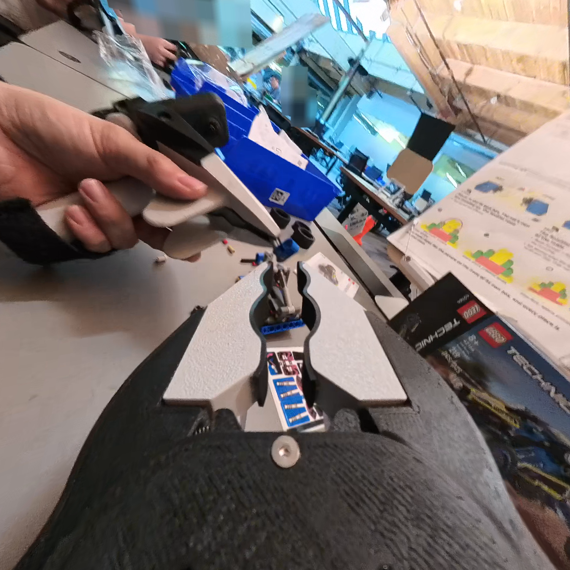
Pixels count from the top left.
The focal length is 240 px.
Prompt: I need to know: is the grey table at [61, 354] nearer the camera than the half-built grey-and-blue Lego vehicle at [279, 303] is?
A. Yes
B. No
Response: A

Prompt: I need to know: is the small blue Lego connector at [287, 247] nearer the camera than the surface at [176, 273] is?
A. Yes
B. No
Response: A

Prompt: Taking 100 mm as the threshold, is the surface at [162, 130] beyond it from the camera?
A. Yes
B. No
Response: A

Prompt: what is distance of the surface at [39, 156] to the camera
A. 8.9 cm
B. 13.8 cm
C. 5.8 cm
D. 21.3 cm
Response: B

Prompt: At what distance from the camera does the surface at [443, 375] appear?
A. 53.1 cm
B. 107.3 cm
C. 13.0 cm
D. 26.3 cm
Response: D

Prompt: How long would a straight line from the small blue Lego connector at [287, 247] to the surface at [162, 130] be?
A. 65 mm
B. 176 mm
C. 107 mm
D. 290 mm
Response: C

